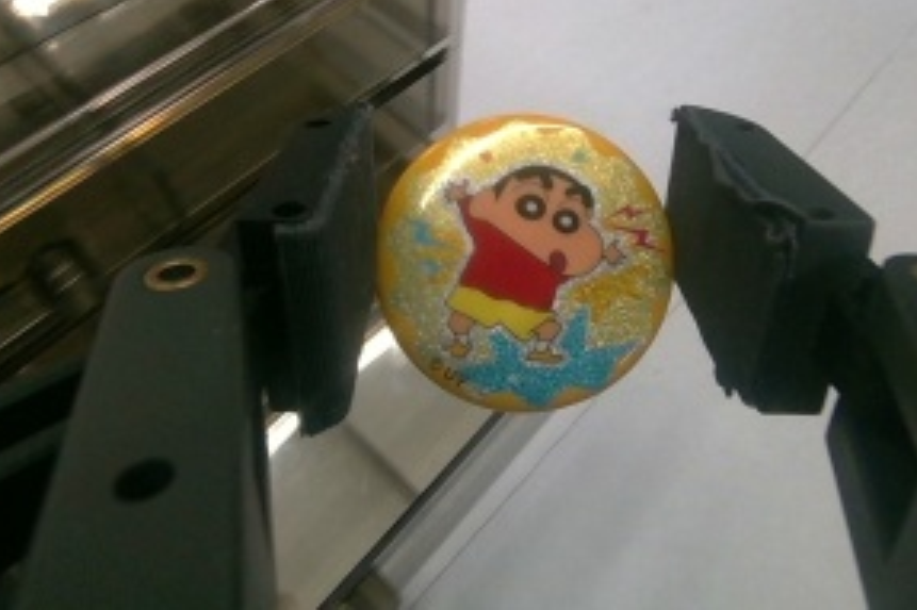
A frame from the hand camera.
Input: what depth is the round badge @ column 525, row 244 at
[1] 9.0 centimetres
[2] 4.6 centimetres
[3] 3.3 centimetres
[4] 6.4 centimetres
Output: [1] 9.0 centimetres
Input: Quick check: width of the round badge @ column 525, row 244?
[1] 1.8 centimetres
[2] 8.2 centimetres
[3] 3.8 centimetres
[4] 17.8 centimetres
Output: [3] 3.8 centimetres
